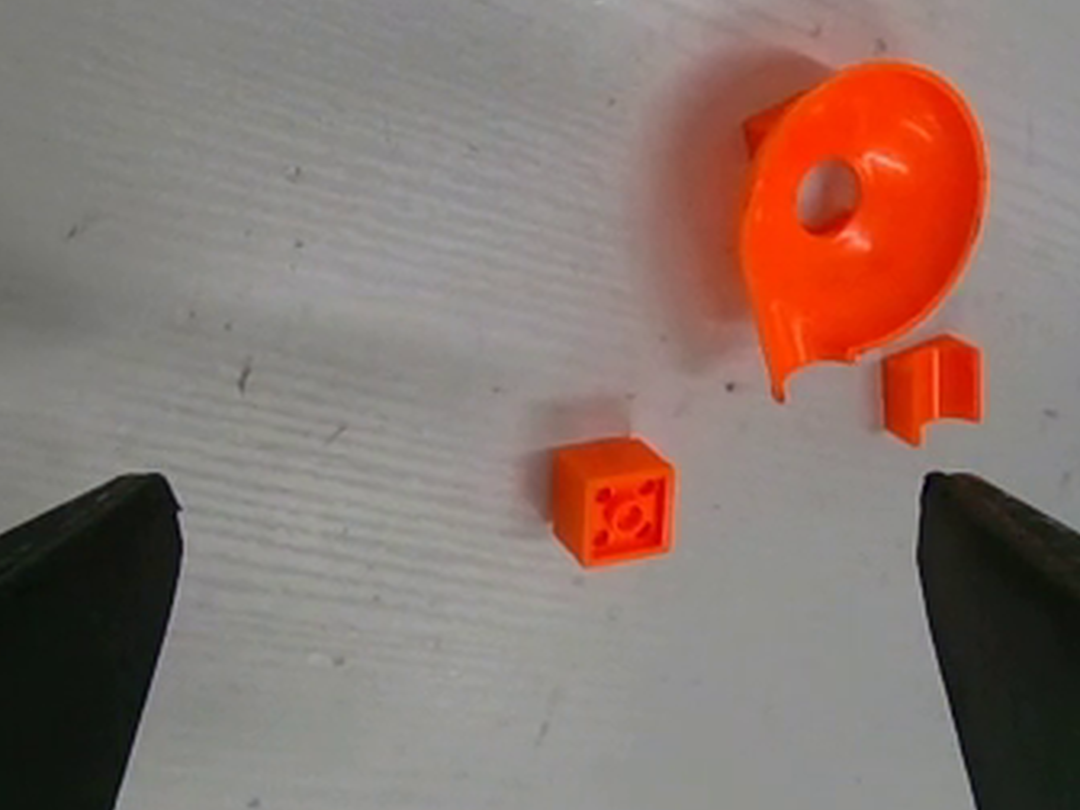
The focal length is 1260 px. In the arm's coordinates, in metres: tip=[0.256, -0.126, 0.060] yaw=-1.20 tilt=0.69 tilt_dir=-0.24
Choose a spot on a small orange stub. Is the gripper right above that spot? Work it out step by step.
Small orange stub: at (612, 483)
Spot straight below the gripper: (405, 371)
Error right in the image: about 0.029 m
Error up in the image: about -0.020 m
Image right, in the arm's axes = (cos(yaw), sin(yaw)) = (cos(-1.20), sin(-1.20)) = (0.362, -0.932)
Image up, in the arm's axes = (-sin(yaw), cos(yaw)) = (0.932, 0.362)
Move = error right * image right + error up * image up = 0.029 * (0.362, -0.932) + (-0.020) * (0.932, 0.362) = (-0.008, -0.034) m
New position = tip + move = (0.256, -0.126) + (-0.008, -0.034) = (0.248, -0.160) m
Distance to move = sqrt((-0.008)^2 + (-0.034)^2) = 0.035 m
Lined up (within 0.02 m)? 0.035 >= 0.02, so no
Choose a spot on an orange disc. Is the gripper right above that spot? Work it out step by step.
Orange disc: at (869, 168)
Spot straight below the gripper: (405, 371)
Error right in the image: about 0.077 m
Error up in the image: about 0.026 m
Image right, in the arm's axes = (cos(yaw), sin(yaw)) = (cos(-1.20), sin(-1.20)) = (0.362, -0.932)
Image up, in the arm's axes = (-sin(yaw), cos(yaw)) = (0.932, 0.362)
Move = error right * image right + error up * image up = 0.077 * (0.362, -0.932) + 0.026 * (0.932, 0.362) = (0.052, -0.062) m
New position = tip + move = (0.256, -0.126) + (0.052, -0.062) = (0.308, -0.188) m
Distance to move = sqrt(0.052^2 + (-0.062)^2) = 0.081 m
Lined up (within 0.02 m)? 0.081 >= 0.02, so no
